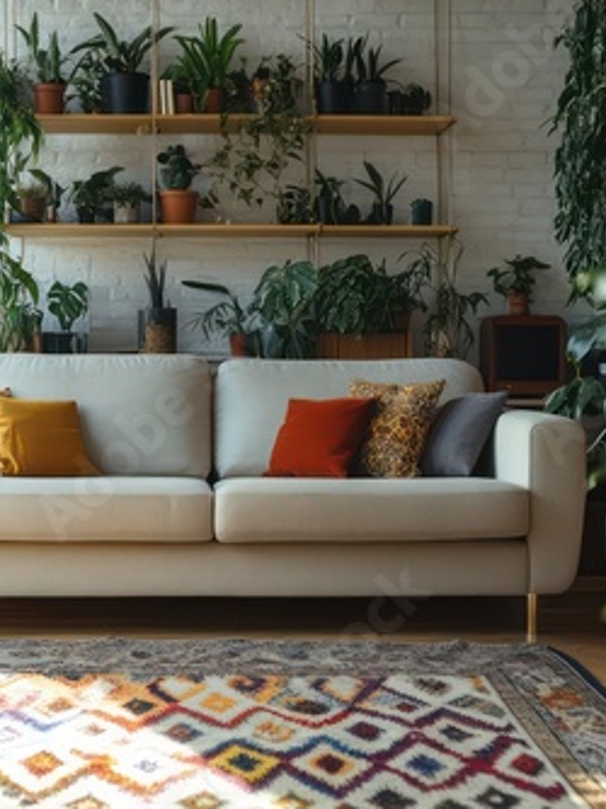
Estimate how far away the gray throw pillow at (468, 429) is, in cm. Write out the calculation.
Opposite edges: (421, 475), (506, 394)
True span ≈ 40.1 cm
Span in pixels = √((506 − 421)² + (475 − 394)²) = 117 px
Focal length ≈ 1200 px
Depth = focal length × true span ÷ span in pixels = 1200 × 40.1 ÷ 117 = 411.3 cm
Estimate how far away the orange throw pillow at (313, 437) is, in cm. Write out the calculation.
Opposite edges: (265, 474), (372, 400)
True span ≈ 44.9 cm
Span in pixels = √((372 − 265)² + (474 − 400)²) = 130 px
Depth = focal length × true span ÷ span in pixels = 1200 × 44.9 ÷ 130 = 414.5 cm
